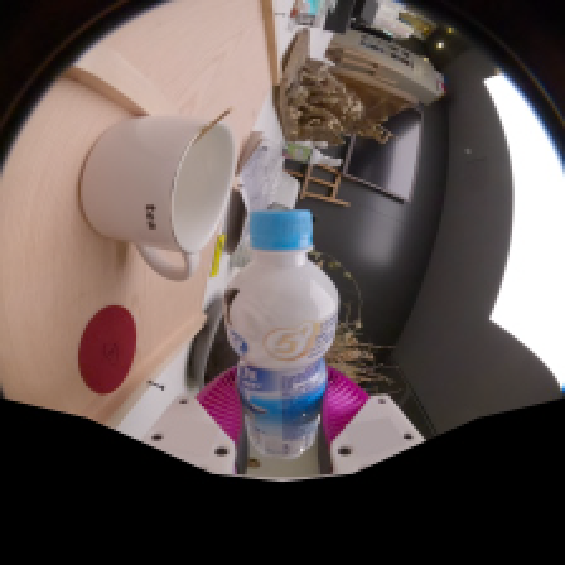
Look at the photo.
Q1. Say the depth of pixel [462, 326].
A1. 162.4 centimetres.

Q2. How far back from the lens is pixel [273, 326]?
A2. 8.6 centimetres.

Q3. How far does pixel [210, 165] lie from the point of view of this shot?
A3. 14.1 centimetres.

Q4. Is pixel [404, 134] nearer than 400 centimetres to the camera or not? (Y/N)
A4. Y.

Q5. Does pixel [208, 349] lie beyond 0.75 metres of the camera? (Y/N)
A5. N.

